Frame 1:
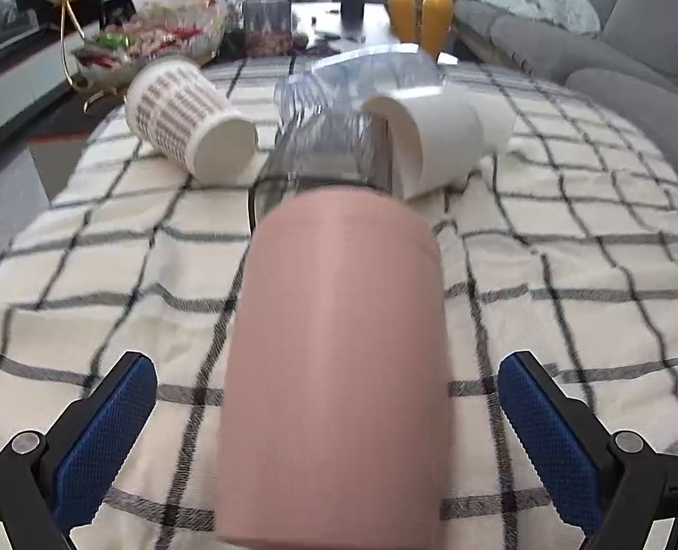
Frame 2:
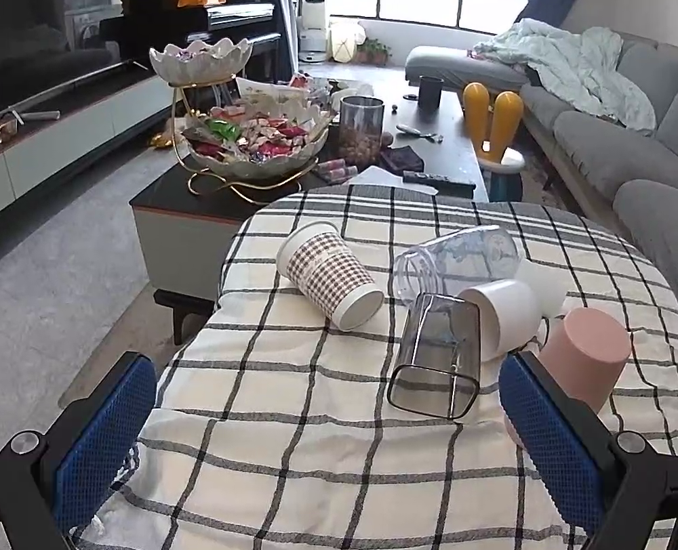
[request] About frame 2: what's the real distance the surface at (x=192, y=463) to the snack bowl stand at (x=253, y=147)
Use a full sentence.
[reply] The vector from the surface at (x=192, y=463) to the snack bowl stand at (x=253, y=147) has a length of 23.7 inches.
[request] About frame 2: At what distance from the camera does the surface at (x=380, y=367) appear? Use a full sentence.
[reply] Seen from the camera, the surface at (x=380, y=367) lies at a depth of 14.2 inches.
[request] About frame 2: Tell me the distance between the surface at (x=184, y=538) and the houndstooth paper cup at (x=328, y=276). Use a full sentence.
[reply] The distance of the surface at (x=184, y=538) from the houndstooth paper cup at (x=328, y=276) is about 9.8 inches.
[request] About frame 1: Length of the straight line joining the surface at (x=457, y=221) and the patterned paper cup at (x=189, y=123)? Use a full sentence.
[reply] The segment joining the surface at (x=457, y=221) and the patterned paper cup at (x=189, y=123) has a length of 7.1 inches.
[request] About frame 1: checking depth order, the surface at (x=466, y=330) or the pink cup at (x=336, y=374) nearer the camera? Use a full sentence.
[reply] The nearer to the camera, of the surface at (x=466, y=330) and the pink cup at (x=336, y=374), is the pink cup at (x=336, y=374).
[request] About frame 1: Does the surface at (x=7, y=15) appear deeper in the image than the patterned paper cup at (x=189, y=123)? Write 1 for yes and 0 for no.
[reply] 1
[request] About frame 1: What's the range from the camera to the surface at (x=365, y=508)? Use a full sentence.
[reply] The surface at (x=365, y=508) has a depth from the camera of 3.3 inches.
